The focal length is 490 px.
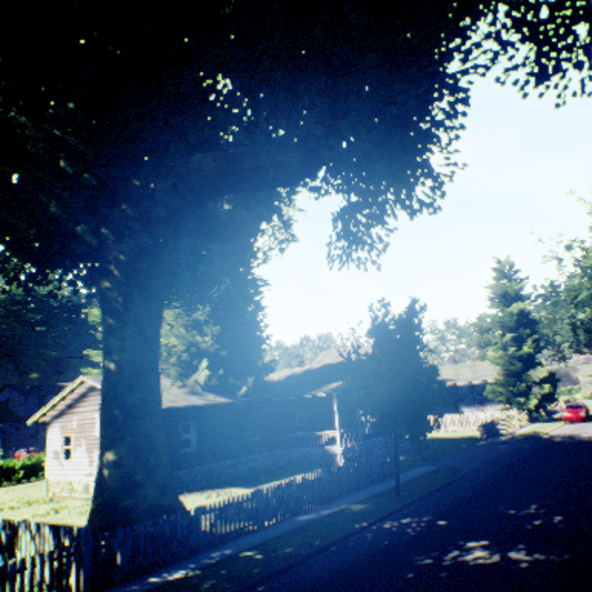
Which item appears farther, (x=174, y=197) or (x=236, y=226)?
(x=236, y=226)

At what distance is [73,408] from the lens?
102ft

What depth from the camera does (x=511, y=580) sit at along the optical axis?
31.8 feet

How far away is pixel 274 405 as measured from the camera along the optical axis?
111 feet

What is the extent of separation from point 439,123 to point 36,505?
93.8 feet

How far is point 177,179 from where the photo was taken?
16.5 metres

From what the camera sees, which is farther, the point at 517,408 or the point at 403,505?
the point at 517,408

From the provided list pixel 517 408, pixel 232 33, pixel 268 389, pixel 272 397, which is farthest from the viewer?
pixel 517 408

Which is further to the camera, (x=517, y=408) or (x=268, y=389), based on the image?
(x=517, y=408)

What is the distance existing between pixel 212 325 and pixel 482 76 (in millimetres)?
21032

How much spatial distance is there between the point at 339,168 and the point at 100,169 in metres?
7.94

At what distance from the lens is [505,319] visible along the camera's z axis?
147 ft

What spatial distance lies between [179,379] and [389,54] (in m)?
21.1

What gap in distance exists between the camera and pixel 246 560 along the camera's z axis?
13.0m

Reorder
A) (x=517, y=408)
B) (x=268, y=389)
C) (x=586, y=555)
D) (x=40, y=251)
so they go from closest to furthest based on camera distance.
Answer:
(x=586, y=555) → (x=40, y=251) → (x=268, y=389) → (x=517, y=408)

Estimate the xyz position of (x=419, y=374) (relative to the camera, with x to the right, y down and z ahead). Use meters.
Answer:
(5.04, 3.20, 19.50)

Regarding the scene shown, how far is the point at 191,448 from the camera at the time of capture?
29.7 m

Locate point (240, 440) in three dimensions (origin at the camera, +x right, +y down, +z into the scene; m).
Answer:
(-3.28, 8.95, 30.77)

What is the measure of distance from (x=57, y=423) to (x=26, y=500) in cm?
445

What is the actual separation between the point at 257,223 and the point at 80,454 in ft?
60.6

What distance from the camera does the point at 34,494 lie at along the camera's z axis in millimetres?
32683

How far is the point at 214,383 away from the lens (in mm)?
31867

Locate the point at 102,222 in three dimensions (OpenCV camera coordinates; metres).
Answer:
(-6.19, -2.37, 16.76)
